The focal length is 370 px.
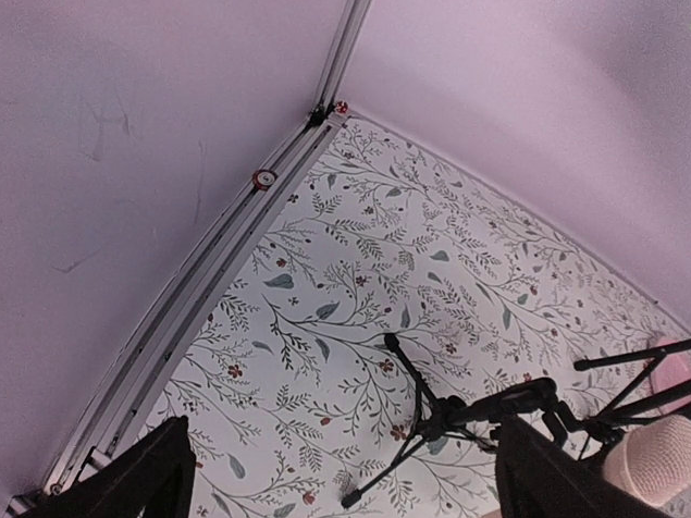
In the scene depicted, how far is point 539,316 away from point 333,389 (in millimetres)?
340

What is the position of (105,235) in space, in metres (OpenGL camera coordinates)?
(-0.188, 0.018, -0.248)

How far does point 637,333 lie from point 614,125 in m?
0.405

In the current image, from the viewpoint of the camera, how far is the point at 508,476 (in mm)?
83

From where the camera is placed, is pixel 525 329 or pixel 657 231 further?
pixel 657 231

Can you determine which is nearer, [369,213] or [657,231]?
[369,213]

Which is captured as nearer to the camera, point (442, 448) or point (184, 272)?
point (442, 448)

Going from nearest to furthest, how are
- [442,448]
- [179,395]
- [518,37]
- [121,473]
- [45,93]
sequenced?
[121,473] < [45,93] < [179,395] < [442,448] < [518,37]

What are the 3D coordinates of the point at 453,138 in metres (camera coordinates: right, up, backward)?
(0.192, 0.214, -0.619)

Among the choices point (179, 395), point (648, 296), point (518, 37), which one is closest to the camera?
point (179, 395)

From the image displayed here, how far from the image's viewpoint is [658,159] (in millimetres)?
466

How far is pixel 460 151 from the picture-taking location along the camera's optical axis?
63.1 centimetres

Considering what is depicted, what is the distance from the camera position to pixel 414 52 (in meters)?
0.526

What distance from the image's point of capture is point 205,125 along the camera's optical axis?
0.321m

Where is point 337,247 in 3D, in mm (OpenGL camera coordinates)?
(-9, 14, -460)

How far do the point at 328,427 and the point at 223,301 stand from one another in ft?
0.555

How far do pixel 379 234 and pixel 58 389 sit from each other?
0.414 metres

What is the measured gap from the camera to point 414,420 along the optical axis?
0.364m

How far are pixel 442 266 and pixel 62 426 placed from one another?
497 mm

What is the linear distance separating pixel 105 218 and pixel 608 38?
64.9cm

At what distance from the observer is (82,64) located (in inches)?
5.61

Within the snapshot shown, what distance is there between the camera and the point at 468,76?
52.2cm

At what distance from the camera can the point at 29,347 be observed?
0.196 m
